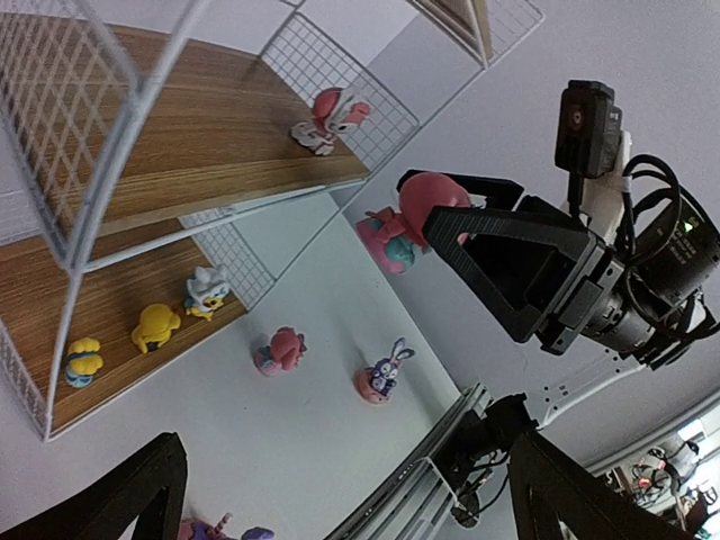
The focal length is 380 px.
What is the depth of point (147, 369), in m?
0.331
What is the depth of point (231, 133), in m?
0.230
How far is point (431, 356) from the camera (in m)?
0.753
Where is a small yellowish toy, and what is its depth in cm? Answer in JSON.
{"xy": [83, 357], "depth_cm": 24.8}
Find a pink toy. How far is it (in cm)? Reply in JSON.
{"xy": [281, 357], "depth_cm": 43.1}
